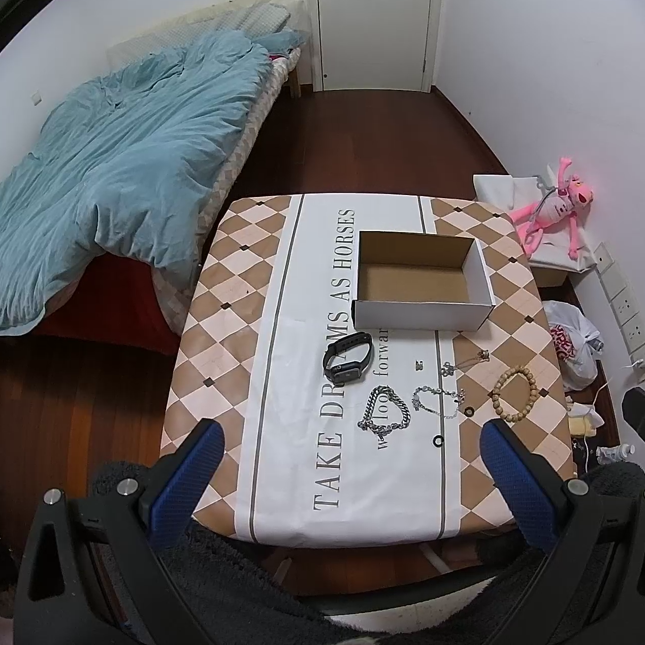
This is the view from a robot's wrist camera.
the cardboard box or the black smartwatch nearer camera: the black smartwatch
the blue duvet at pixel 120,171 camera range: 39.8cm
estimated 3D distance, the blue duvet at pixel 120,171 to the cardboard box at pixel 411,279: 55.8cm
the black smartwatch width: 7.1cm
